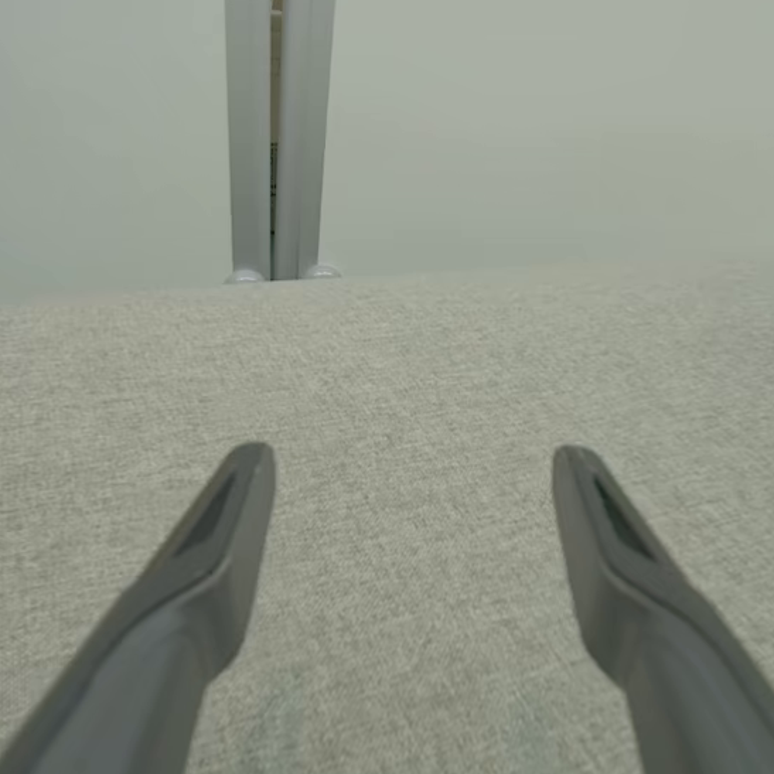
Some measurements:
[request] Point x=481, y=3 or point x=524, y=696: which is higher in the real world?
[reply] point x=481, y=3
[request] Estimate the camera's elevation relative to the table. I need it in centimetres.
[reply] 11.9 centimeters
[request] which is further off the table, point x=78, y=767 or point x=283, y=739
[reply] point x=78, y=767
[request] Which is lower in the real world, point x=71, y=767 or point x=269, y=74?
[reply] point x=269, y=74
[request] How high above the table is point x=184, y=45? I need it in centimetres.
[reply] 4.1 centimeters
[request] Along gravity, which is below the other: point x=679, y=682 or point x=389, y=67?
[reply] point x=389, y=67
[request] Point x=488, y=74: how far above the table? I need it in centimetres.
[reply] 3.5 centimeters
